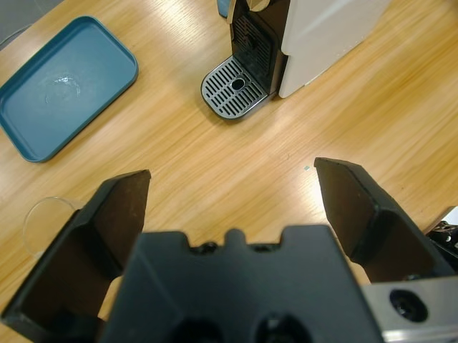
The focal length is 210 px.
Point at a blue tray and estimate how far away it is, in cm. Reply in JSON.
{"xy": [81, 71], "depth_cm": 35.3}
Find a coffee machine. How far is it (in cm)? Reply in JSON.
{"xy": [287, 41], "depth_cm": 20.4}
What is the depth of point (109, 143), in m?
0.336
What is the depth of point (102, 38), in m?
0.359
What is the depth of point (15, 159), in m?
0.342
